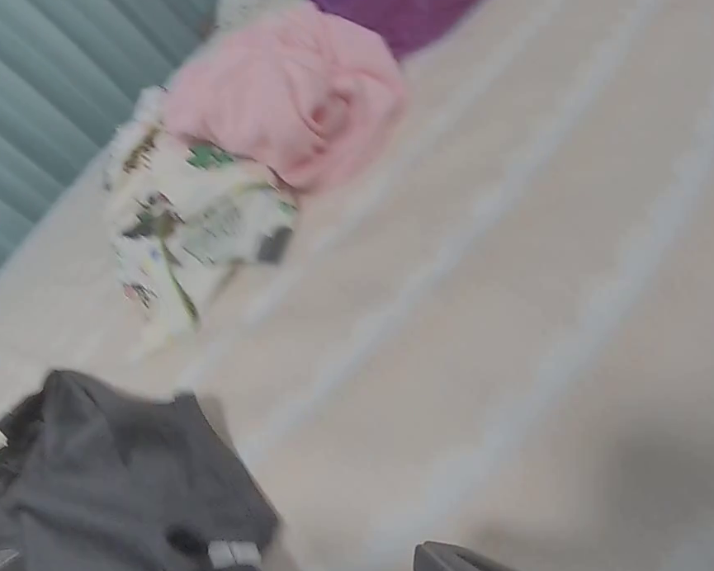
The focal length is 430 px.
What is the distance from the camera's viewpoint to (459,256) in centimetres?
21.2

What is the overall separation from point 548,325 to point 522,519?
73 mm

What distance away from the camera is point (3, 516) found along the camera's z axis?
0.721ft

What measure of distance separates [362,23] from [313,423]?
0.365 metres

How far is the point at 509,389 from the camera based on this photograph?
0.160m

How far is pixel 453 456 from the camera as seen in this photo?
0.499ft

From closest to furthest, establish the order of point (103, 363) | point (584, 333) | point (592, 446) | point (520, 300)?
point (592, 446), point (584, 333), point (520, 300), point (103, 363)

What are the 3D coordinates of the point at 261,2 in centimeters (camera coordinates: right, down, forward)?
(-17.5, -65.7, 89.6)

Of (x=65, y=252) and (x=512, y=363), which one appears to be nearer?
(x=512, y=363)

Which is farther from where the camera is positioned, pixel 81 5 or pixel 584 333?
pixel 81 5

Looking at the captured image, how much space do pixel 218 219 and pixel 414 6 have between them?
263 millimetres

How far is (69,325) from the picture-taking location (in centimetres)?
38.4

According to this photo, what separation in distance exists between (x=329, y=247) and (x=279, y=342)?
67 millimetres

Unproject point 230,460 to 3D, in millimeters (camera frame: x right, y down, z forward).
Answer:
(-55, 82, 183)

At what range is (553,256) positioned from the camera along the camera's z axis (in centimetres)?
18.9

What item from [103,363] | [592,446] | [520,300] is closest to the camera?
[592,446]

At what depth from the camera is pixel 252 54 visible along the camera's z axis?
0.285m

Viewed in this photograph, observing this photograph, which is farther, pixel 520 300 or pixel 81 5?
pixel 81 5

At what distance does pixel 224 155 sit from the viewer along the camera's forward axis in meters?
0.312

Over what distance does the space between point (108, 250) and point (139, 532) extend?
1.266ft

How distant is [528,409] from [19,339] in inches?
23.27

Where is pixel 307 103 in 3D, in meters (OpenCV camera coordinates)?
(-0.028, -0.121, 0.280)

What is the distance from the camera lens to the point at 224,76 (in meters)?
0.282
